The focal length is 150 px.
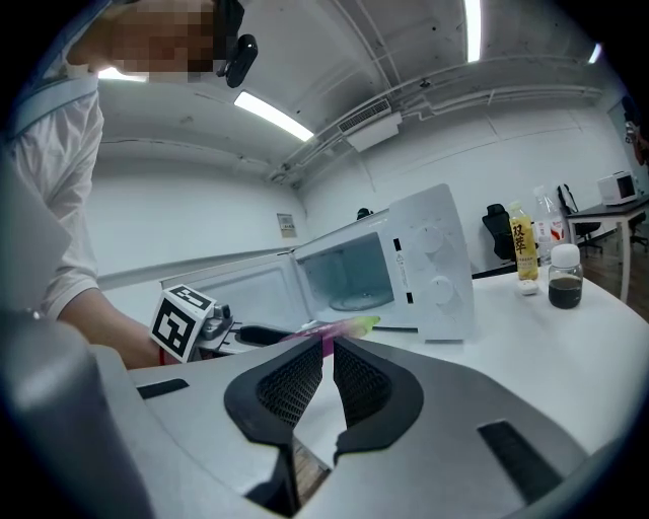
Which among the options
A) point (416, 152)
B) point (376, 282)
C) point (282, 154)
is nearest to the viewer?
point (376, 282)

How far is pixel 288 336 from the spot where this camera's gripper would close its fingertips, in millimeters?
134

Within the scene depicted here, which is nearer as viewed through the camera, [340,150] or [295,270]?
[295,270]

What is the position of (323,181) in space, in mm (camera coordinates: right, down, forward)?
(-35, -1812, 3225)

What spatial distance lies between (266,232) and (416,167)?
2.975 metres

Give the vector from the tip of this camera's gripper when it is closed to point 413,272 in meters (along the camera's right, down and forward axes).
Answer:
(0.146, -0.038, 0.119)

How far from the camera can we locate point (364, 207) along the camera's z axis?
286.8 centimetres

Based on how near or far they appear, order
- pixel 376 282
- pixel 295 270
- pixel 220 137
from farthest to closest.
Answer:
pixel 220 137 → pixel 376 282 → pixel 295 270

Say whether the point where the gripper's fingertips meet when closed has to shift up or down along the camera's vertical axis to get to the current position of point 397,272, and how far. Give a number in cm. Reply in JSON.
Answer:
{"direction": "up", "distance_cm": 3.5}

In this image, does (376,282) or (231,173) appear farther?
(231,173)

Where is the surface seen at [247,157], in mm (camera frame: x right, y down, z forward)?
(-1281, -1734, 2094)

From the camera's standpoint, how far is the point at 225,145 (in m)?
1.809

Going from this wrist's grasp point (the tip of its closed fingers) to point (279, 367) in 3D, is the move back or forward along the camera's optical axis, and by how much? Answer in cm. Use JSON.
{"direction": "back", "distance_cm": 3.9}

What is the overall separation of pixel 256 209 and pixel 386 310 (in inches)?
115.15

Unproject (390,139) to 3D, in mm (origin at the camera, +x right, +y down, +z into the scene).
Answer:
(1238, -2337, 2328)

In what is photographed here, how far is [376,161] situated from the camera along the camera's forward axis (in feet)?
8.446

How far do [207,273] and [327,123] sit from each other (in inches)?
127.85

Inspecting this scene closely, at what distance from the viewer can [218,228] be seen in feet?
6.719

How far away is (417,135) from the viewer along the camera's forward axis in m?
2.070

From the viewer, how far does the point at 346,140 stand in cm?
249.8

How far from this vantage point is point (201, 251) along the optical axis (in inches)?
71.19

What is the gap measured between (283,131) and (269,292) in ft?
9.589

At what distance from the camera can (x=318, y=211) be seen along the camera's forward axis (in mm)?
3442

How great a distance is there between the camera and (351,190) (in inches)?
115.75

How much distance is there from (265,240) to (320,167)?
2.035 metres

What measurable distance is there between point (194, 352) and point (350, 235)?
32.4 centimetres

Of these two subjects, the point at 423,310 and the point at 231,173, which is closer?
the point at 423,310
